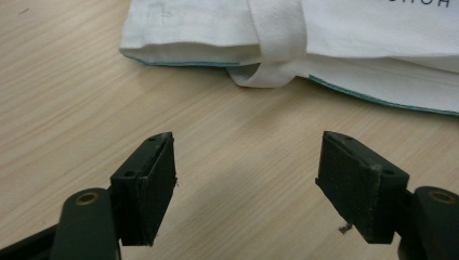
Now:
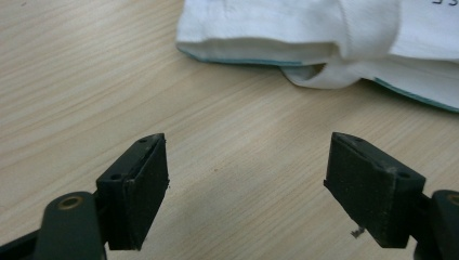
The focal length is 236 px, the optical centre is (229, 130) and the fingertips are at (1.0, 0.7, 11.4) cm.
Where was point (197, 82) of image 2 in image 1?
[154, 86]
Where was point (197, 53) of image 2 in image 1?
[145, 58]
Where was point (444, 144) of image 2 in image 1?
[400, 139]
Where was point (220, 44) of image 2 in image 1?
[165, 48]
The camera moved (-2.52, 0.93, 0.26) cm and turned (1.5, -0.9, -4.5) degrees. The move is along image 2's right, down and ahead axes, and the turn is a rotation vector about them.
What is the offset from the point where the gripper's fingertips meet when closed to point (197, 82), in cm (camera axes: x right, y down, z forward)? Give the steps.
In image 1: (154, 86)
Lens distortion: small
With the camera's turn undone = (154, 86) rotated by (-1.5, 0.9, 4.5) degrees = (162, 87)
Shift in x = 162 − 197 = -35 px
Pixels from centre = 162 − 229 = -67 px
Depth = (focal length × move right − pixels from centre × move ahead) / shift = (236 × (-2.52) − (-67) × 0.26) / (-35) = (-594.72 − (-17.42)) / (-35) = -577.3 / (-35) = 16.5 cm
Right of the camera = (x − centre x) × depth / focal length = (197 − 229) × 16.5 / 236 = -2.2 cm
Down from the camera = (y − centre y) × depth / focal length = (82 − 130) × 16.5 / 236 = -3.4 cm
Offset = (right, down, depth) − fingertips = (-2.2, -3.4, 16.5) − (1.0, 0.7, 11.4) = (-3.2, -4.1, 5.1) cm
Between the fingers? no
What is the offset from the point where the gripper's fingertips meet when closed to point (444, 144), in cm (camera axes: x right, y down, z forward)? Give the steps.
In image 1: (400, 139)
Lens distortion: small
With the camera's turn undone = (400, 139) rotated by (-1.5, 0.9, 4.5) degrees = (405, 159)
Shift in x = 405 − 444 = -39 px
Pixels from centre = 405 − 229 = 176 px
Depth = (focal length × move right − pixels from centre × move ahead) / shift = (236 × (-2.52) − 176 × 0.26) / (-39) = (-594.72 − 45.76) / (-39) = -640.48 / (-39) = 16.4 cm
Right of the camera ≈ 15.1 cm
Down from the camera ≈ 1.0 cm
Offset = (right, down, depth) − fingertips = (15.1, 1.0, 16.4) − (1.0, 0.7, 11.4) = (14.1, 0.3, 5.0) cm
Between the fingers? no
